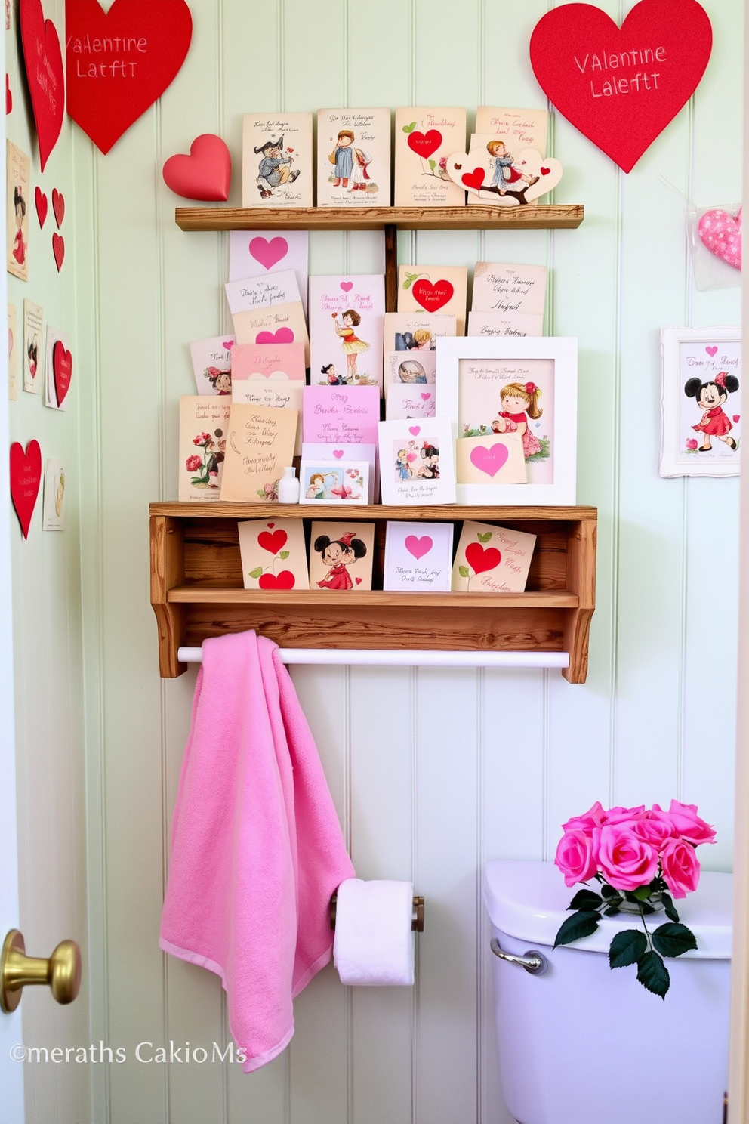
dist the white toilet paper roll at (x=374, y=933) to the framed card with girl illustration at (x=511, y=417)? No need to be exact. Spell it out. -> two feet
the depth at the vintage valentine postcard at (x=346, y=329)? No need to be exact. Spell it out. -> six feet
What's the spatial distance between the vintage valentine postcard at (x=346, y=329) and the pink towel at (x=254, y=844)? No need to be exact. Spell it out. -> two feet
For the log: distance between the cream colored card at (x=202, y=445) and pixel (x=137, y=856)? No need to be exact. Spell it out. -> two feet
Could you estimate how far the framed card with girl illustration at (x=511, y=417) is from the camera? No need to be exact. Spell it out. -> six feet
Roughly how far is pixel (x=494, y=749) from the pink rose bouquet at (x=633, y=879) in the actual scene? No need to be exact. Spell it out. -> one foot
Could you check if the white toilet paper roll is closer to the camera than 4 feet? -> no
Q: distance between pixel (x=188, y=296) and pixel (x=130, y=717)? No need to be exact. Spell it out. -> two feet
